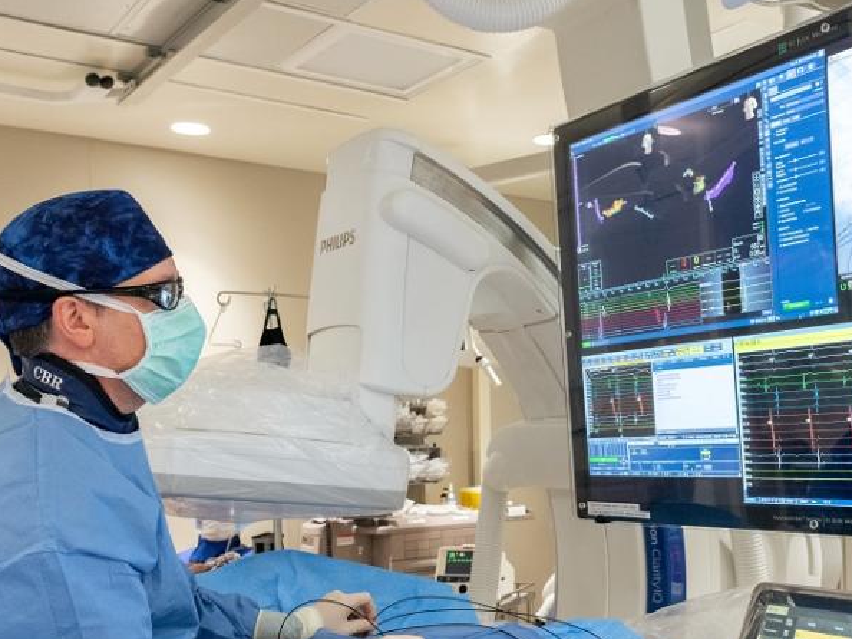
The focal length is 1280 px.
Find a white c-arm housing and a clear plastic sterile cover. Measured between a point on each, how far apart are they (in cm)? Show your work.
White c-arm housing: pixel (419, 329), depth ~ 174.2 cm
Clear plastic sterile cover: pixel (270, 444), depth ~ 160.1 cm
Gap across the image ~ 22.9 cm
Depth gap = 174.2 - 160.1 = 14.1 cm
Total distance = sqrt(gap across the image**2 + depth gap**2) = sqrt(22.9**2 + 14.1**2) = 26.9 cm
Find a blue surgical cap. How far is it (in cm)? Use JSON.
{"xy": [68, 253], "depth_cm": 151.0}
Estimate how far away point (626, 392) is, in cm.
165.4
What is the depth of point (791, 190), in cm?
144.3
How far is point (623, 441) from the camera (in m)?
1.669
